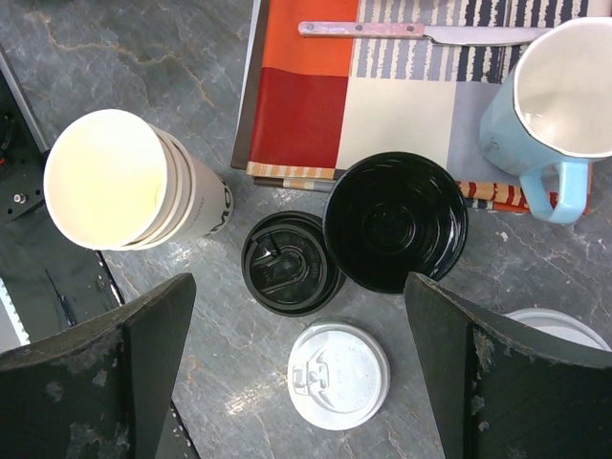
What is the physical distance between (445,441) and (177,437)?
0.339m

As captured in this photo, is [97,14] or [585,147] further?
[97,14]

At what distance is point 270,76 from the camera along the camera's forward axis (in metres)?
0.360

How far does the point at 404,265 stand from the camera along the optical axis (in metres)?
0.293

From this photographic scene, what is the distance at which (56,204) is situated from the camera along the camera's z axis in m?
0.244

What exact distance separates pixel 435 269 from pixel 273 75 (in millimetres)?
240

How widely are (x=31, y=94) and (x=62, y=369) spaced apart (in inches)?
18.71

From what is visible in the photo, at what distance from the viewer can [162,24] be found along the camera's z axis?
15.50 inches

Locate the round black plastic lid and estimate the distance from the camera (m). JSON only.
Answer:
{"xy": [291, 264], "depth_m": 0.305}

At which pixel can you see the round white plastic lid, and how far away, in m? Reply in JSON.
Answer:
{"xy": [338, 375], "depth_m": 0.321}

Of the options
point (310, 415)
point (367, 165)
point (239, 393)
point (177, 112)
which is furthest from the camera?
point (177, 112)

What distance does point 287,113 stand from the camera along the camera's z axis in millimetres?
357

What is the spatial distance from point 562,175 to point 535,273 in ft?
0.406

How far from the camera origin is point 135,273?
1.266 feet

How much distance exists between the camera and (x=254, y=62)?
370mm

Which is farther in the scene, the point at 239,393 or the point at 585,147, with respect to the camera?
the point at 239,393

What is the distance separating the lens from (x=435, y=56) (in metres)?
0.338

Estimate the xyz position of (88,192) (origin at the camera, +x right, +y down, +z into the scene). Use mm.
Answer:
(-152, -27, 262)

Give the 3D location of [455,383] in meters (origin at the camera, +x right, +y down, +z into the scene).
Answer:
(0.042, 0.042, 0.102)
